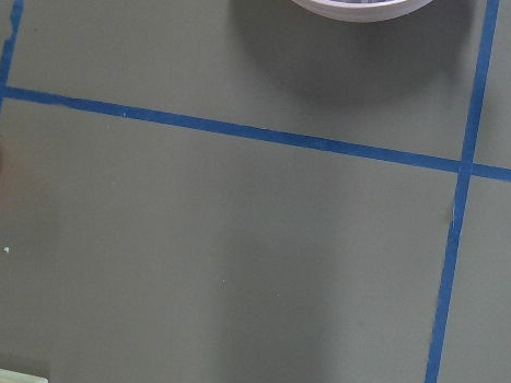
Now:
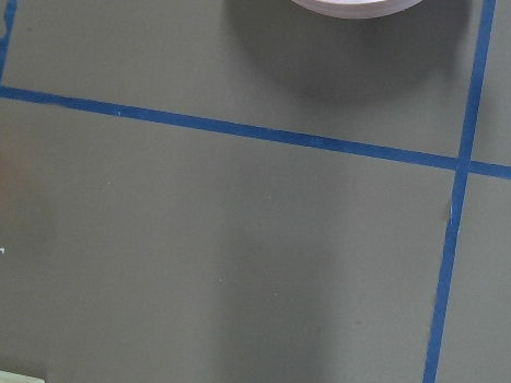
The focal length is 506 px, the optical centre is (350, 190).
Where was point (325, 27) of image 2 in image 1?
[329, 30]
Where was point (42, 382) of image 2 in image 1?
[45, 381]
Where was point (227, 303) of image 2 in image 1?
[230, 304]
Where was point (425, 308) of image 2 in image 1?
[427, 309]
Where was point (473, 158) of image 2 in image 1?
[475, 160]
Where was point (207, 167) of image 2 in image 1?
[211, 169]
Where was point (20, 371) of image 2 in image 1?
[23, 370]
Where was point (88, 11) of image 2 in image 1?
[94, 13]
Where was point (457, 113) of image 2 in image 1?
[460, 116]
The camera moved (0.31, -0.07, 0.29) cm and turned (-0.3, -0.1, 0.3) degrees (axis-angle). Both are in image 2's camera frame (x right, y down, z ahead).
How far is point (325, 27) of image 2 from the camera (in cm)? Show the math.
Same point in image 1: (329, 30)
Lens distortion: small
With the camera's turn undone = (329, 30) rotated by (0.3, 0.1, -0.3) degrees = (329, 27)
Parallax in x = 329 - 325 = 4 px, too small to triangulate
Depth by eye ~ 42.3 cm
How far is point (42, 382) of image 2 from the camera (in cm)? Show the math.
Same point in image 1: (45, 381)
Lens distortion: small
With the camera's turn undone = (45, 381) rotated by (0.3, 0.1, -0.3) degrees = (48, 379)
Parallax in x = 48 - 42 = 6 px, too small to triangulate
Depth by eye ~ 41.1 cm
